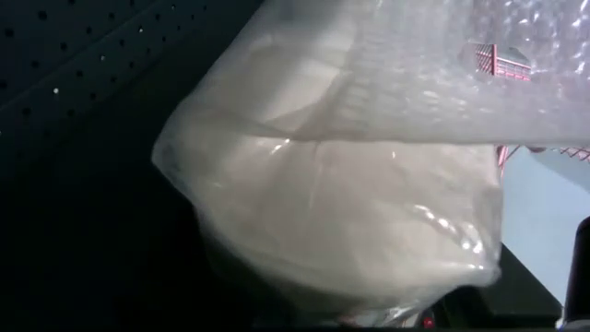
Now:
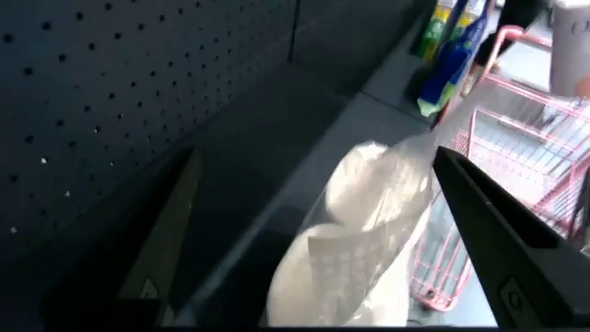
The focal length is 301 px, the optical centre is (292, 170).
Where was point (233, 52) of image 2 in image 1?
out of view
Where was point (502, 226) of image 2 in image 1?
on the gripper
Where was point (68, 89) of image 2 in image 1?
out of view
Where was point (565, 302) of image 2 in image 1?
on the gripper
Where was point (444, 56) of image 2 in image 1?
out of view
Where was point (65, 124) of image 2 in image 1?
out of view
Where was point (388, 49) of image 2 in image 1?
out of view
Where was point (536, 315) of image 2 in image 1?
on the gripper
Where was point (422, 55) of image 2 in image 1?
out of view
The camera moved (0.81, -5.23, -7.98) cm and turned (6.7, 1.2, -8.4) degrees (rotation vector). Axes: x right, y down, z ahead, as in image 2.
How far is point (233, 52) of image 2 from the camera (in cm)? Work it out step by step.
In image 1: out of view, so can't triangulate
Estimated depth ≈ 42.7 cm
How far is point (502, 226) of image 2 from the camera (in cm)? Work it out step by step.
In image 1: it moves with the camera, so can't triangulate
Estimated depth ≈ 8.0 cm
